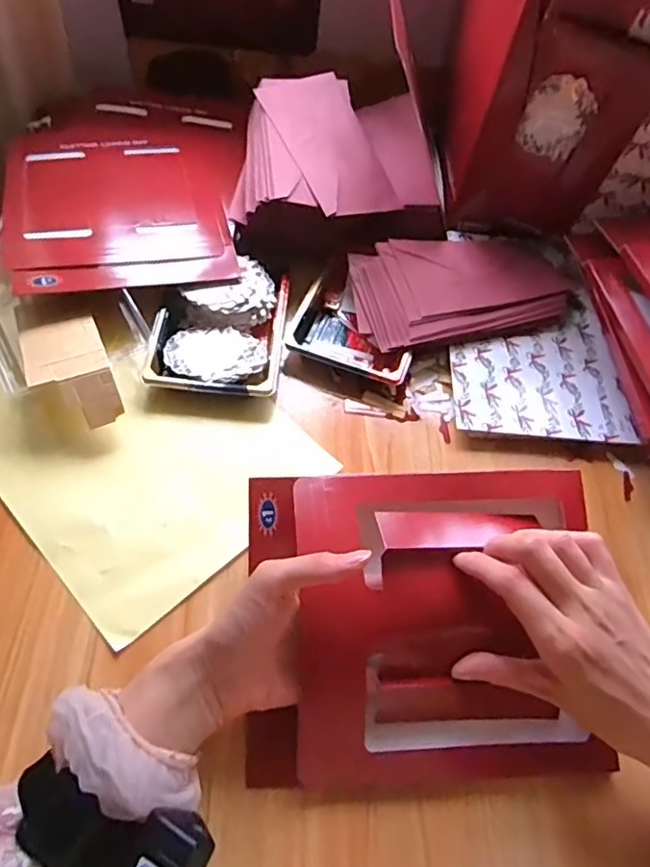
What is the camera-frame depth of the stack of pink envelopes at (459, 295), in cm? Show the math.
Opposite edges: (355, 312), (569, 282)
Physical size across the view ≈ 21.3 cm
Apparent size = √((569 - 355)² + (312 - 282)²) = 216 px
Focal length ≈ 570 px
Depth = focal length × physical size / apparent size = 570 × 21.3 / 216 = 56.2 cm
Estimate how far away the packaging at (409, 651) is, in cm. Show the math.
Opposite edges: (244, 759), (616, 756)
Physical size across the view ≈ 24.5 cm
Apparent size = √((616 - 244)² + (759 - 756)²) = 372 px
Depth = focal length × physical size / apparent size = 570 × 24.5 / 372 = 37.5 cm
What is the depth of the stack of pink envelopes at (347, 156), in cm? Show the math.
Opposite edges: (230, 202), (440, 201)
Physical size across the view ≈ 21.4 cm
Apparent size = √((440 - 230)² + (202 - 201)²) = 210 px
Depth = focal length × physical size / apparent size = 570 × 21.4 / 210 = 58.1 cm
